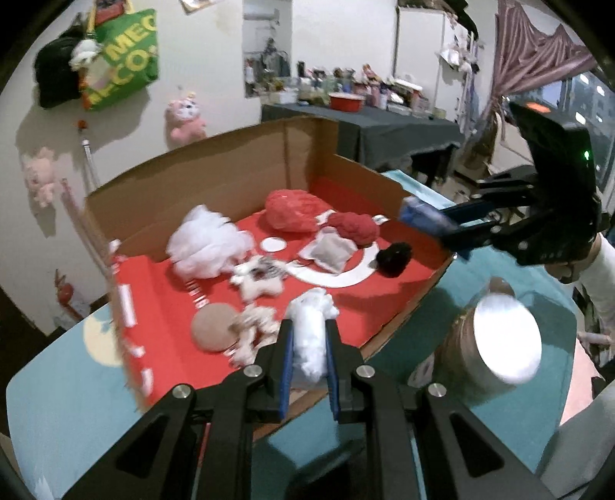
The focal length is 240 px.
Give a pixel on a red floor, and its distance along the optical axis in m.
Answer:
(246, 225), 0.339 m

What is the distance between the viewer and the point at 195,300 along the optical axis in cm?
24.7

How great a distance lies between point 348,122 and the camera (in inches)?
28.82

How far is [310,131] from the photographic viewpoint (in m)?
0.33

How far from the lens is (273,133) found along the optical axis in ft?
0.95

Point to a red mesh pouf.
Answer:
[294,210]

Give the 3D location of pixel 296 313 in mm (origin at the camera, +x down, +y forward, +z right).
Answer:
(23, 117, -6)

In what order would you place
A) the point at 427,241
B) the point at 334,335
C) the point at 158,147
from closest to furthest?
the point at 334,335
the point at 427,241
the point at 158,147

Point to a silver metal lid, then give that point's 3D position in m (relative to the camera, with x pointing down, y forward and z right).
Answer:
(500, 346), at (0.040, 0.084, 0.097)

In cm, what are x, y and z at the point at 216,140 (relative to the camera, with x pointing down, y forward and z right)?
(-15.6, 24.5, -11.2)

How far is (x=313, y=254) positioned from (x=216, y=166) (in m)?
0.17

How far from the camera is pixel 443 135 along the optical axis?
3.658 ft

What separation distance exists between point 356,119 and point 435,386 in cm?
95.9

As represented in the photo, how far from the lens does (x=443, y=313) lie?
0.797 ft

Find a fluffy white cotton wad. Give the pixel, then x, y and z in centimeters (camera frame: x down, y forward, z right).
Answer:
(310,335), at (3.3, 11.0, 0.1)

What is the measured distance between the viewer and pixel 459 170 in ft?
7.09

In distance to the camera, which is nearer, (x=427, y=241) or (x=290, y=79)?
(x=427, y=241)

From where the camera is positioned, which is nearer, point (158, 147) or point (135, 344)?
point (135, 344)

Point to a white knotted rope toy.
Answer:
(250,331)

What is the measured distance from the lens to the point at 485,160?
1.58m

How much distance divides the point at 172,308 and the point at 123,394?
0.12 metres

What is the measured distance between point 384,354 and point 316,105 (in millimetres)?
1198

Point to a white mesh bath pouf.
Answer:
(208, 246)
